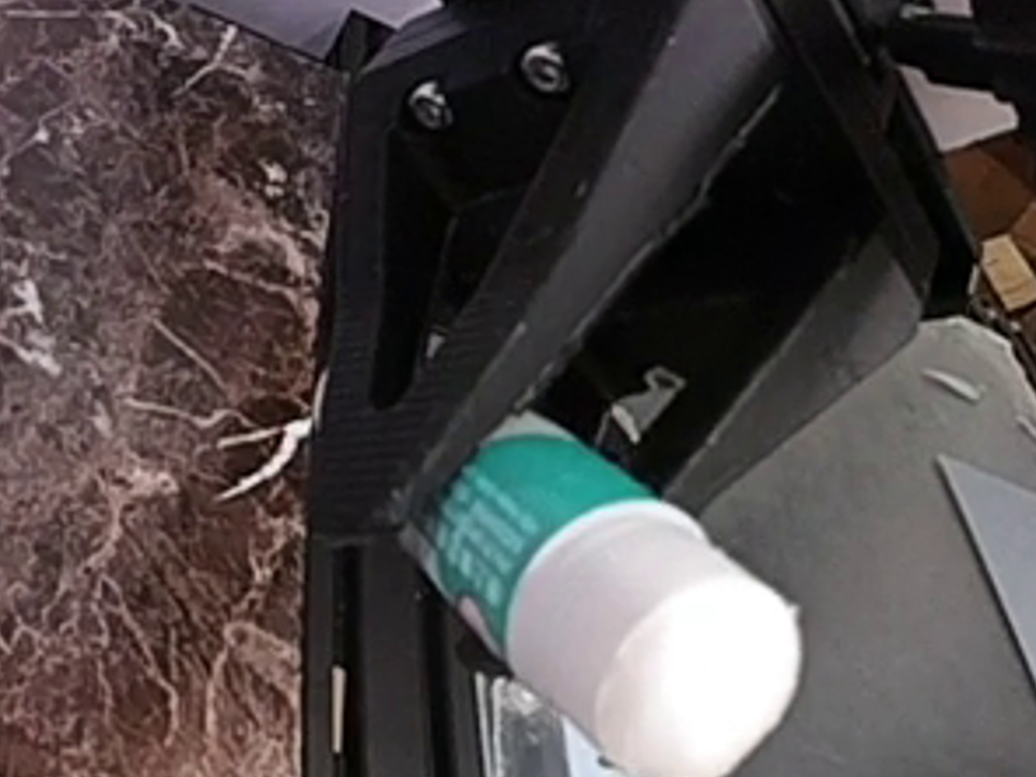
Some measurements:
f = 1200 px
Q1. Would the white-capped glue stick @ (603, 596) make it through a 0.3 inches-wide passage?
A1. No

